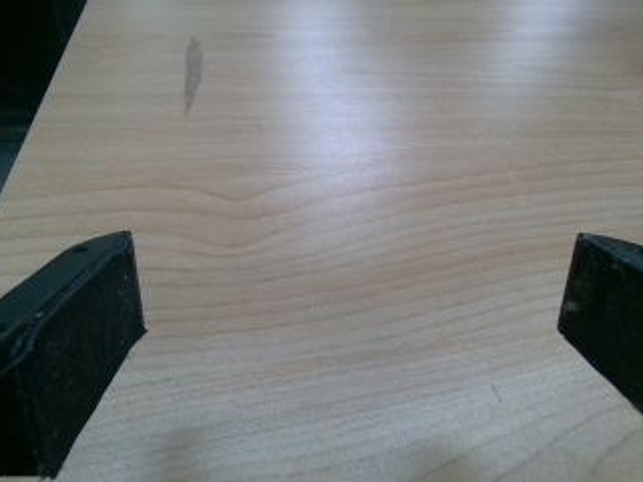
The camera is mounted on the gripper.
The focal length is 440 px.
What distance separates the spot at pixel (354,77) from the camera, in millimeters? 284 mm.
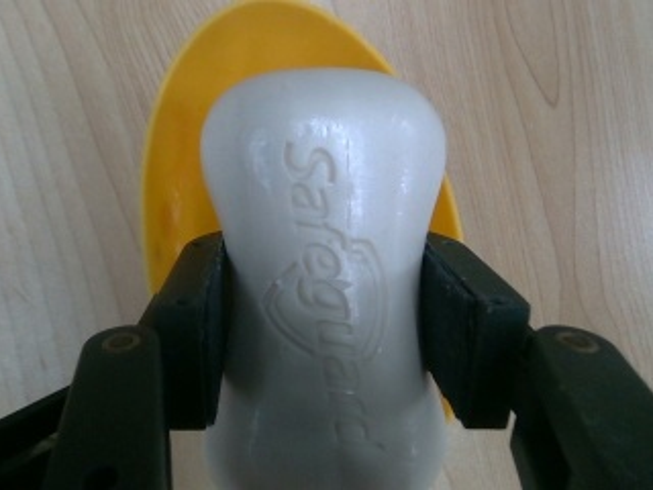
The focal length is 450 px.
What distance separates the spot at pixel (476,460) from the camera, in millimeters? 177 mm.
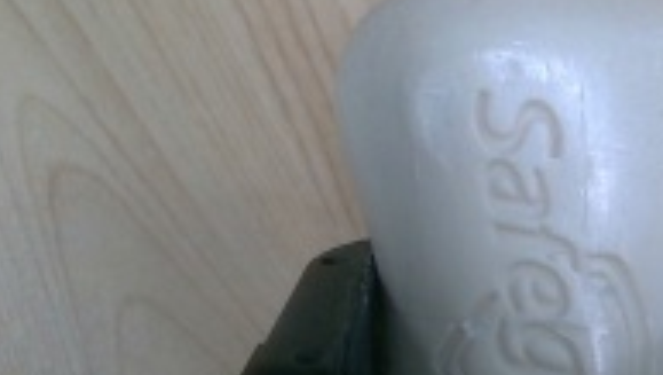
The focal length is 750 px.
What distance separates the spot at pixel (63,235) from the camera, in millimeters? 163 mm.
